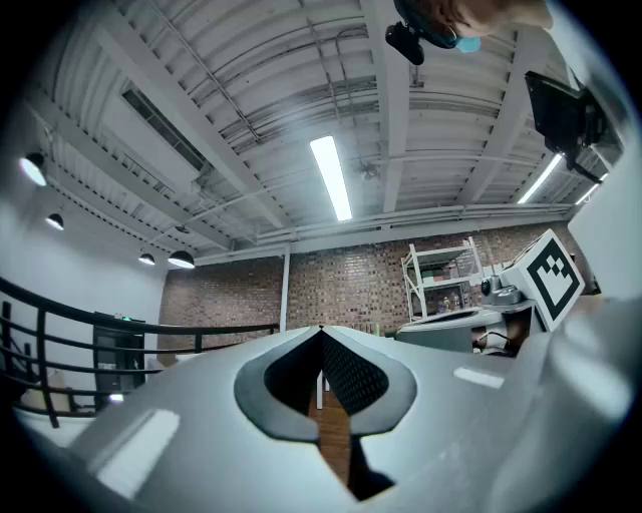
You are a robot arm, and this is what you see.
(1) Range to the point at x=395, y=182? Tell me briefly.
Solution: 1.67m or so.
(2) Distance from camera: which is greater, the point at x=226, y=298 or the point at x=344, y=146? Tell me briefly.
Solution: The point at x=226, y=298, it's more distant.
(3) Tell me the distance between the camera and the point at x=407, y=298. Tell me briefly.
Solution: About 2.19m from the camera.
